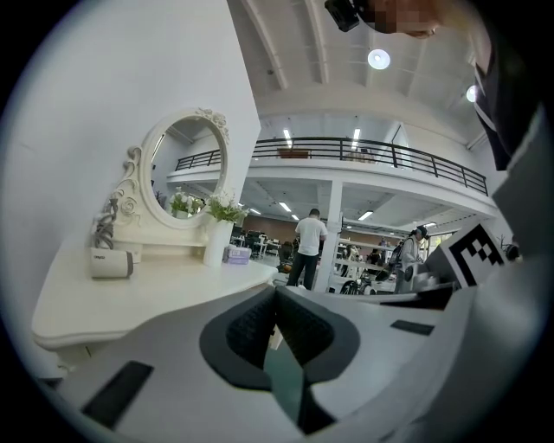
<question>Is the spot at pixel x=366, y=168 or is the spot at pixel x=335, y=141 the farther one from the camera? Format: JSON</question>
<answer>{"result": "spot at pixel x=335, y=141"}</answer>
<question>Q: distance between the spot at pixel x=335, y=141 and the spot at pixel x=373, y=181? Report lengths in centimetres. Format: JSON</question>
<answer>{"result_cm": 161}</answer>
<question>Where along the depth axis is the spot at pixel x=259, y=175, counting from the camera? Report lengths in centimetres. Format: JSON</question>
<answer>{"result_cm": 316}</answer>
